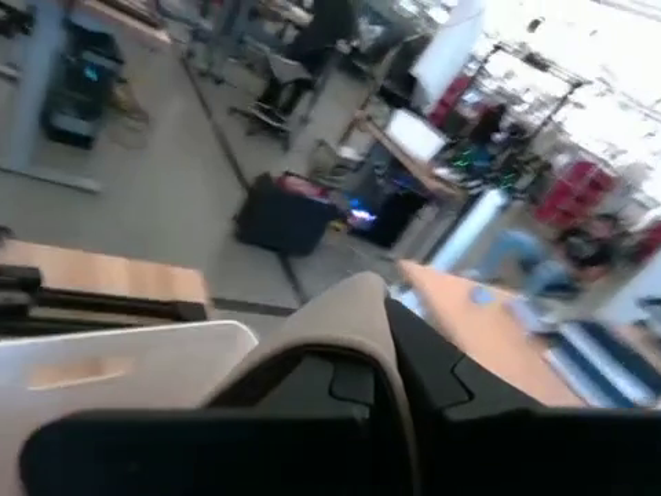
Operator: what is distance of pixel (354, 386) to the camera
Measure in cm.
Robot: Around 6.3cm
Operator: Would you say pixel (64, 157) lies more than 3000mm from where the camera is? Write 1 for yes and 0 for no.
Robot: 0
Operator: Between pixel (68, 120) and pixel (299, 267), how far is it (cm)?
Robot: Around 143.4cm
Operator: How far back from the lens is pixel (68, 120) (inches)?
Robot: Around 87.4in
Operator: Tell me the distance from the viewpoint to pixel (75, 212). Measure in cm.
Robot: Around 193.1cm
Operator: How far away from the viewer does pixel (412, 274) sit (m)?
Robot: Around 1.303m
